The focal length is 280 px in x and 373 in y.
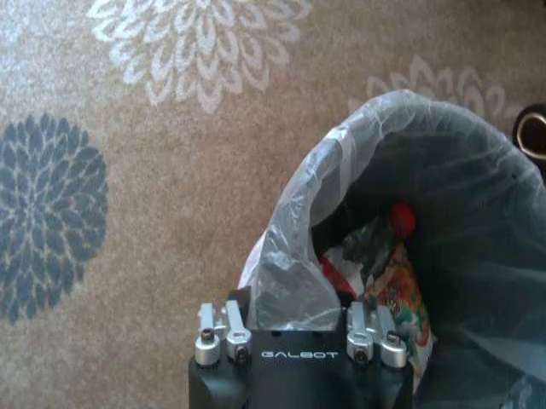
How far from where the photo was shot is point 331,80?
0.602 meters

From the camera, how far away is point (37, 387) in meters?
0.444

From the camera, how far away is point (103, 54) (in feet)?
1.925

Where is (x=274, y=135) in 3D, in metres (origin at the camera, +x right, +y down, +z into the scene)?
(-0.005, -0.108, 0.564)

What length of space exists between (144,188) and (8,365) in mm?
298

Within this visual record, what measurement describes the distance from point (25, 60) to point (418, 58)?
0.849 metres

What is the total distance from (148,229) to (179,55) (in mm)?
290

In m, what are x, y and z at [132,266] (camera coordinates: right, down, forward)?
(-0.255, 0.079, 0.488)

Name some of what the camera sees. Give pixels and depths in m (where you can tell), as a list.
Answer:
- red bottle cap [401,220]
- colourful wrapper [403,298]
- trash bin [478,170]
- floral carpet [128,170]: 0.526 m

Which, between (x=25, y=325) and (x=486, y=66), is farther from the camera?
(x=486, y=66)

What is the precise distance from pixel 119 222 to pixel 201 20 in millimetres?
374

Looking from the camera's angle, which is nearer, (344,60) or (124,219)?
(124,219)

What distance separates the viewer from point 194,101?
57.0 cm

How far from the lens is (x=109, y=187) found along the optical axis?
0.517 m

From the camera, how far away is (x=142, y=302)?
47.7cm

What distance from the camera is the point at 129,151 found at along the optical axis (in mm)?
536

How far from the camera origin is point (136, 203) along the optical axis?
0.513 meters
